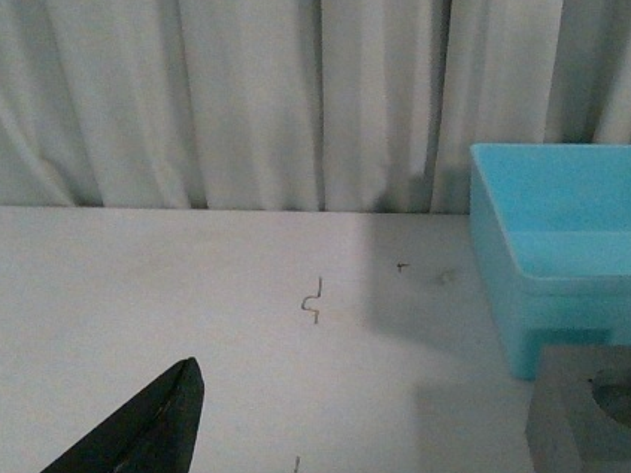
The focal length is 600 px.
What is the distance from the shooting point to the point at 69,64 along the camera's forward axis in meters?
0.597

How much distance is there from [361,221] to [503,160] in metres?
0.169

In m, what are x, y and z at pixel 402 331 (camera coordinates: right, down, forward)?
(0.074, 0.081, 0.503)

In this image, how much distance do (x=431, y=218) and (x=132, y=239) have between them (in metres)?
0.325

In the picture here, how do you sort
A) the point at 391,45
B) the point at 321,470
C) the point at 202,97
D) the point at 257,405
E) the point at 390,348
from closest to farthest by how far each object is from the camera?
the point at 321,470, the point at 257,405, the point at 390,348, the point at 391,45, the point at 202,97

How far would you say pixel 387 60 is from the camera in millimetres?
579

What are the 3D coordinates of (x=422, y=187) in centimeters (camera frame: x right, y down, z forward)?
(12.1, -5.5, 65.8)

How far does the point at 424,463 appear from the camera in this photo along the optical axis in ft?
1.275

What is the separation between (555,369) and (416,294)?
212 millimetres

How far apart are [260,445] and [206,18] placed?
384mm

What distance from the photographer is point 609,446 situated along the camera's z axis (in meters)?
0.291

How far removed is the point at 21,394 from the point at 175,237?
228 mm

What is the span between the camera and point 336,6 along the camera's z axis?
55.3cm

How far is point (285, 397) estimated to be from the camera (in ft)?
1.470

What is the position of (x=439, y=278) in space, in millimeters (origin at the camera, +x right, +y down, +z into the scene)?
(120, 40, 565)

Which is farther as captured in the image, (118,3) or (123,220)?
(123,220)

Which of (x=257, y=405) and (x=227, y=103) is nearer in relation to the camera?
(x=257, y=405)

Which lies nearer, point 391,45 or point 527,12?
point 527,12

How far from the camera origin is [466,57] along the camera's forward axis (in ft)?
1.825

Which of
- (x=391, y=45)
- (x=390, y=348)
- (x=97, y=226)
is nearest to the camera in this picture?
(x=390, y=348)

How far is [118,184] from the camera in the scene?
0.686 metres

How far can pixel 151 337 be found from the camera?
0.515 metres

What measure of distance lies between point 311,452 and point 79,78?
0.426 metres
